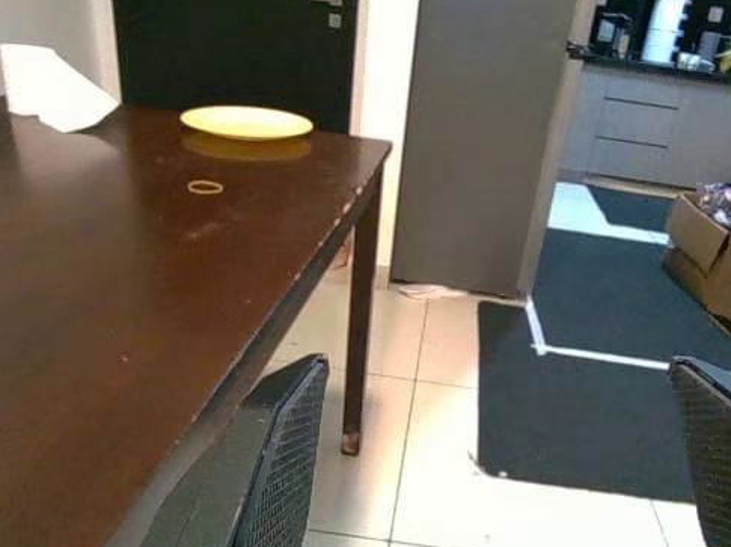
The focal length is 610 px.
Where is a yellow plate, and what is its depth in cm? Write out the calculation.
Pixel: (238, 122)
Edges: (183, 122), (311, 122)
Size in pixels = 311 - 183 = 128 px
Actual size ~ 19.6 cm
Depth = focal length * actual size / size in pixels = 610 * 19.6 / 128 = 93.4 cm
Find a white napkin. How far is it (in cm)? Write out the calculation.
Pixel: (44, 88)
Edges: (0, 56), (89, 126)
Size in pixels = sqrt((89 - 0)**2 + (126 - 56)**2) = 113 px
Actual size ~ 15.8 cm
Depth = focal length * actual size / size in pixels = 610 * 15.8 / 113 = 85.3 cm
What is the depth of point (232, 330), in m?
0.396
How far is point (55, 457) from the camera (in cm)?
27.2
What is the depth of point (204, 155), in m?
0.781
